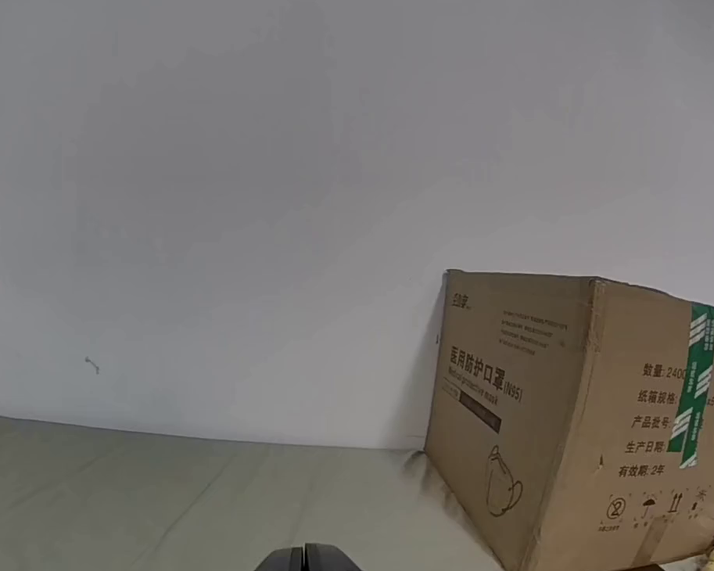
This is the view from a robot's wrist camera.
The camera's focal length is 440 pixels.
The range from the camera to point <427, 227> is 116.6 centimeters.
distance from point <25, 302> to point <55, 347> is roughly 15.8 centimeters
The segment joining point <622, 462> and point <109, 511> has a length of 88.2 centimeters.
